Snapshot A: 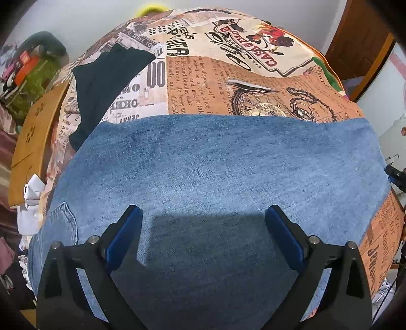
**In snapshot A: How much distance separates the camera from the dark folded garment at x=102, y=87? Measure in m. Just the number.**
0.295

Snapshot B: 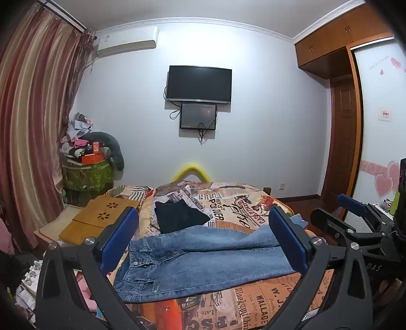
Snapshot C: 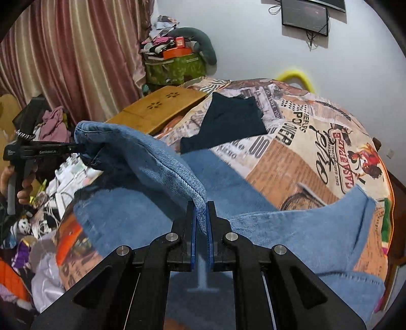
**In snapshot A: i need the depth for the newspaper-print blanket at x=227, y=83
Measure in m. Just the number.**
0.238

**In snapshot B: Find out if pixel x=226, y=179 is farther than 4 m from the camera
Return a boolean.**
false

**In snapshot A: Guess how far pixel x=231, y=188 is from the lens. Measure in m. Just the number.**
0.129

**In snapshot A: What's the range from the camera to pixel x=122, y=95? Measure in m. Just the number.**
0.200

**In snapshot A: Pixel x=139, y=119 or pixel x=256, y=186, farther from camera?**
pixel x=139, y=119

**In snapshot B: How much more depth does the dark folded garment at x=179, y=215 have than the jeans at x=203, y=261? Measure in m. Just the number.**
0.405

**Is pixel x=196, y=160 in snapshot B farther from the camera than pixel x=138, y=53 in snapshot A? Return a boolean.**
true

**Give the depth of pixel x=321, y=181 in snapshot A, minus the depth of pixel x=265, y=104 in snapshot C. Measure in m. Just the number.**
-0.453

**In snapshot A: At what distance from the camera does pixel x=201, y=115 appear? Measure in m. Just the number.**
0.172

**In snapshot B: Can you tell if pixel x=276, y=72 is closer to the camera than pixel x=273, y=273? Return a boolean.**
false

